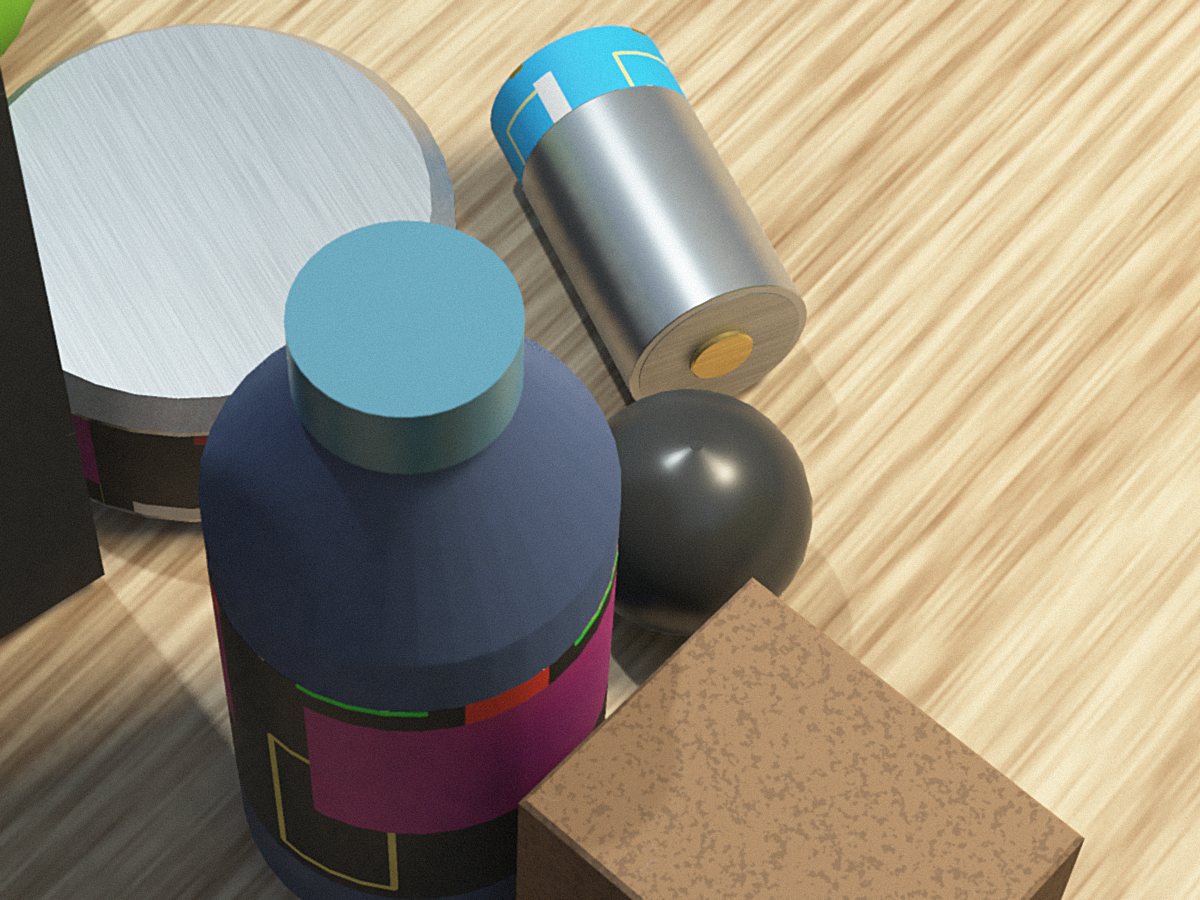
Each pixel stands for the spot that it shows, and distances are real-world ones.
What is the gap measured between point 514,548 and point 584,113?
143mm

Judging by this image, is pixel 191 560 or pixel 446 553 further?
pixel 191 560

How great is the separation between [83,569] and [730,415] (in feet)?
0.36

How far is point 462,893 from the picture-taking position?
0.46 m

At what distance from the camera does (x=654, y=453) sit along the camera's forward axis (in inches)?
18.60

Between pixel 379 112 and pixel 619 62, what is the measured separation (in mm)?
43

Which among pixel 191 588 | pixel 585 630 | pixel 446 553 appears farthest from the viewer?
pixel 191 588

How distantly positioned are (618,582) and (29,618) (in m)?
0.10

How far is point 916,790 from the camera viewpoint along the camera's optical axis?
41.9cm

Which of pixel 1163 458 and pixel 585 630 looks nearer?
pixel 585 630

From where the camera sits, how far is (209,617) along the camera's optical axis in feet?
1.64

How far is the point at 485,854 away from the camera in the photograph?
448 mm

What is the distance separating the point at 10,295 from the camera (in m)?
0.43

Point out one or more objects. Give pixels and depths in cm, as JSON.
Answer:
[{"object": "ball", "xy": [703, 507], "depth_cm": 46.9}, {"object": "battery", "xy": [646, 215], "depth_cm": 50.6}]

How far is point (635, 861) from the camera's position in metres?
0.41

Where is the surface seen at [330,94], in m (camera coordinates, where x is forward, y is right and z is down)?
(0.514, -0.046, -0.060)

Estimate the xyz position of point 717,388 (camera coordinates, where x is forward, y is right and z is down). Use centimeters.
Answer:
(52.0, 2.0, -1.1)

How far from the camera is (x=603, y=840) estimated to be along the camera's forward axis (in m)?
0.41
